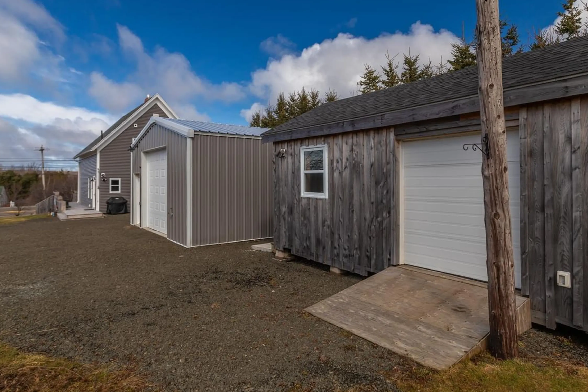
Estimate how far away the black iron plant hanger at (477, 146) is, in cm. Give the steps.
Endpoints: (462, 146), (488, 146)
Actual size ≈ 24.6 cm
Size in pixels = 488 - 462 = 26 px
Focal length ≈ 300 px
Distance = focal length × actual size / size in pixels = 300 × 24.6 / 26 = 283.8 cm
